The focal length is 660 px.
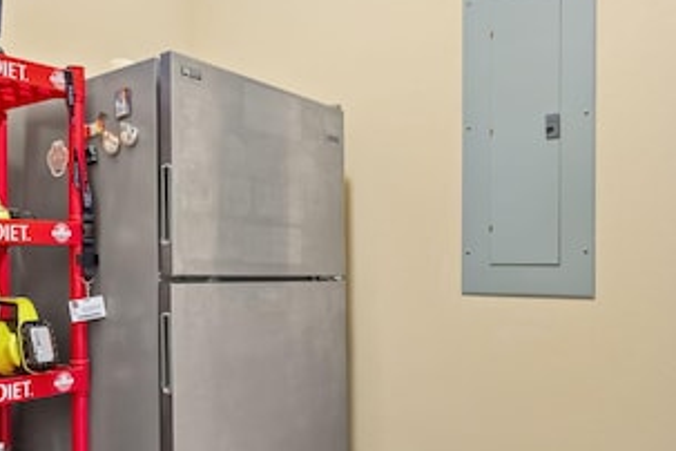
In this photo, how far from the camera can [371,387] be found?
232cm

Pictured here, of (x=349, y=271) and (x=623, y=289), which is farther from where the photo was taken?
(x=349, y=271)

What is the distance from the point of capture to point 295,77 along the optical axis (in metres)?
2.55

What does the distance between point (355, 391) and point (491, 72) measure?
117 centimetres

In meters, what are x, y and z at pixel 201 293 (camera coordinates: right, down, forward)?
(-0.37, 0.18, 1.71)

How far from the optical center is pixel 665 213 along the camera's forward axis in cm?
187

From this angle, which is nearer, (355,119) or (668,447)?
(668,447)

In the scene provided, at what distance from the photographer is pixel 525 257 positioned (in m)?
2.05

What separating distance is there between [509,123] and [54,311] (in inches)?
58.3

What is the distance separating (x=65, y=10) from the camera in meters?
2.33

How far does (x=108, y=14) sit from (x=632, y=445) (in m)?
2.29

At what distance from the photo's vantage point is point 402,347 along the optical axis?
226 centimetres

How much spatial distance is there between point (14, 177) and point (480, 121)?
4.83 feet

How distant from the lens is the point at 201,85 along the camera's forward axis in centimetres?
175

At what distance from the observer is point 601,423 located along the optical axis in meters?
1.92

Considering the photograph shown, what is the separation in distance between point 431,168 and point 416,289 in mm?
407

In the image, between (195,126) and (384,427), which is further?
(384,427)

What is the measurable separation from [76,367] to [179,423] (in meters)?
0.34

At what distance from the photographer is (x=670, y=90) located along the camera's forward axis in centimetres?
188

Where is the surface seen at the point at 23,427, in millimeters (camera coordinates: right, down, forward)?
(-972, 623, 1917)

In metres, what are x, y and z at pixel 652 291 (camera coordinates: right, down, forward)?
(0.86, 0.19, 1.88)
